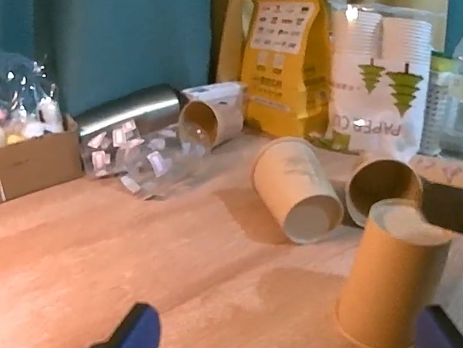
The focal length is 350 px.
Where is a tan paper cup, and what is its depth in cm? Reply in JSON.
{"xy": [291, 182], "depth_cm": 28.7}
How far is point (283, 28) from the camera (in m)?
0.48
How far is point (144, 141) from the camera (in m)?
0.33
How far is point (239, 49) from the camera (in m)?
0.54
